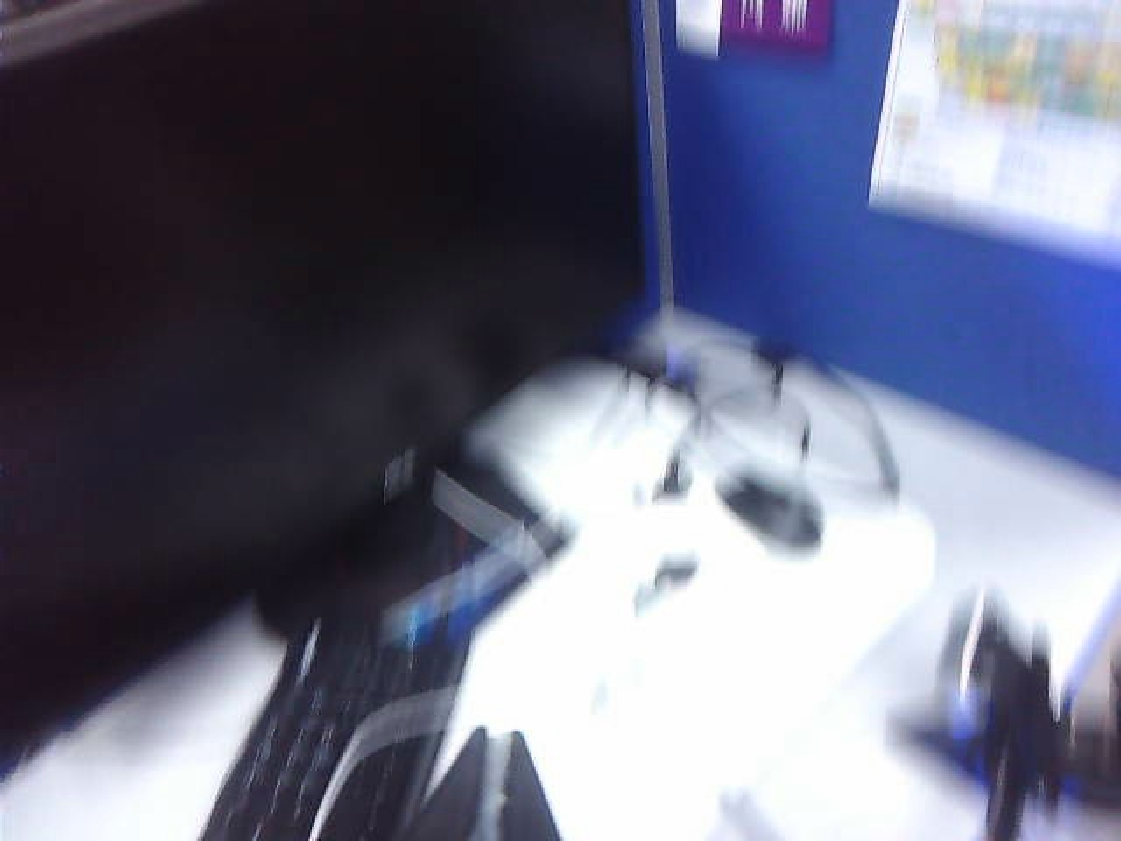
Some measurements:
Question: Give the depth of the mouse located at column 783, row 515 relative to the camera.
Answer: 69.4 centimetres

